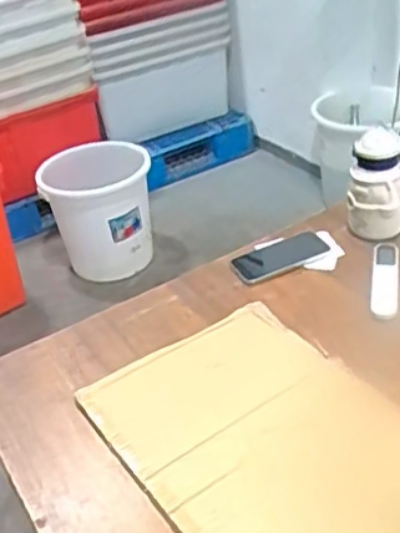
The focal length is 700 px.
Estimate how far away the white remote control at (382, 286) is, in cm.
117.6
